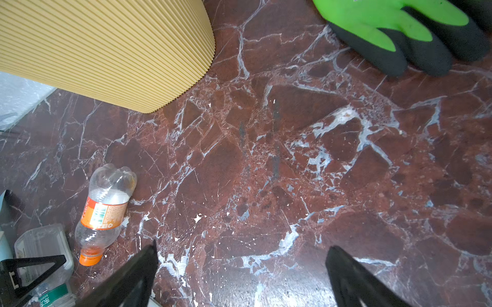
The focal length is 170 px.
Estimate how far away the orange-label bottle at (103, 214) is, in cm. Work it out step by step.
Real size ≈ 4.0 cm
Edge pixels: (101, 229), (105, 204)
Size in the image = √((105 − 101)² + (229 − 204)²) = 25 px
Distance from the camera = focal length × real size ÷ size in the image = 170 × 4.0 ÷ 25 = 27.2 cm
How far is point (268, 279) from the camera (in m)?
0.216
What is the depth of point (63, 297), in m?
0.335
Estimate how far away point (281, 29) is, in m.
0.244
